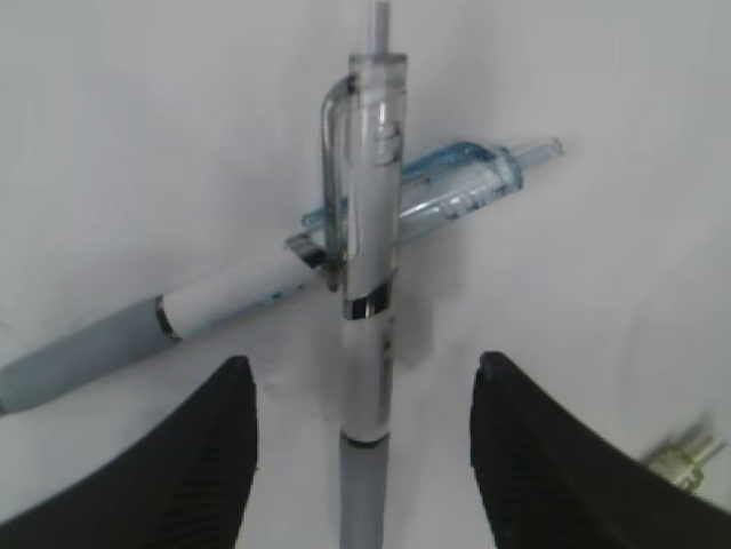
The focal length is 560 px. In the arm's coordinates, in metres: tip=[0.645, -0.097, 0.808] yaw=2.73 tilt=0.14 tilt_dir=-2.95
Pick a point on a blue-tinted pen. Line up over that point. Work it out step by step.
Blue-tinted pen: pixel (433, 201)
Where the gripper would land: (361, 363)
Gap right in the picture ≈ 0.018 m
Gap up in the picture ≈ 0.033 m
Picture right, in the arm's axes = (cos(yaw), sin(yaw)) = (cos(2.73), sin(2.73)) = (-0.916, 0.400)
Picture up, in the arm's axes = (-sin(yaw), cos(yaw)) = (-0.400, -0.916)
Move = gap right * picture right + gap up * picture up = 0.018 * (-0.916, 0.400) + 0.033 * (-0.400, -0.916) = (-0.030, -0.023) m
Goal = tip + move = (0.645, -0.097) + (-0.030, -0.023) = (0.615, -0.120) m
Distance to move = sqrt((-0.030)^2 + (-0.023)^2) = 0.038 m
Already lined up (within 0.02 m)? 0.038 >= 0.02, so no
